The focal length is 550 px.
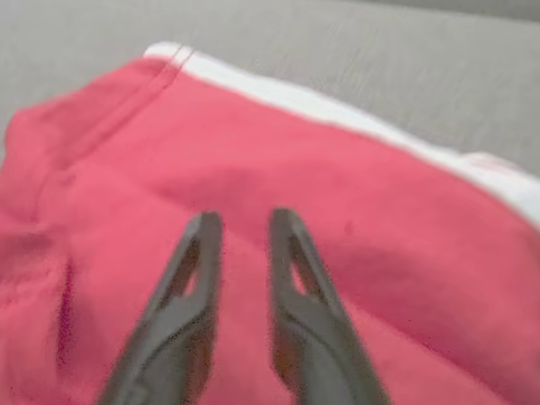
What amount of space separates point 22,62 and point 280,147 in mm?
206

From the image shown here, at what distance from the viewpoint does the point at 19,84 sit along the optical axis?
279mm

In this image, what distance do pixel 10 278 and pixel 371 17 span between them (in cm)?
26.9

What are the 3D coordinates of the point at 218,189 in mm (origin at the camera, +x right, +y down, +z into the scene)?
(-14, -4, 151)

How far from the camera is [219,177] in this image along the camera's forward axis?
0.499 feet

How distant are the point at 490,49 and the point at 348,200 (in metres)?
0.191

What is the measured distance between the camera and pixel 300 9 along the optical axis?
334 mm

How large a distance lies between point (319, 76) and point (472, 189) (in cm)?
14.2

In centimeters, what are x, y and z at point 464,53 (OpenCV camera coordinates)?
(10.1, -7.7, 28.9)

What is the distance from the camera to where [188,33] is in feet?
1.019

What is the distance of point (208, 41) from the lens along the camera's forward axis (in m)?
0.301

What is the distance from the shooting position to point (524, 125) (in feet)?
0.785

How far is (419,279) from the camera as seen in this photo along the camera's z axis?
13.1 centimetres

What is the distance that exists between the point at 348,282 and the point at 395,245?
14mm

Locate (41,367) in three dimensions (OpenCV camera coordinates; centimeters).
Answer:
(-4.5, 3.3, 10.8)

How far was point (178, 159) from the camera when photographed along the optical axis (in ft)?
0.520

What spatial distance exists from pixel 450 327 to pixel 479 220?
0.028 m

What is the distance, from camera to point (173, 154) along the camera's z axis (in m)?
0.160
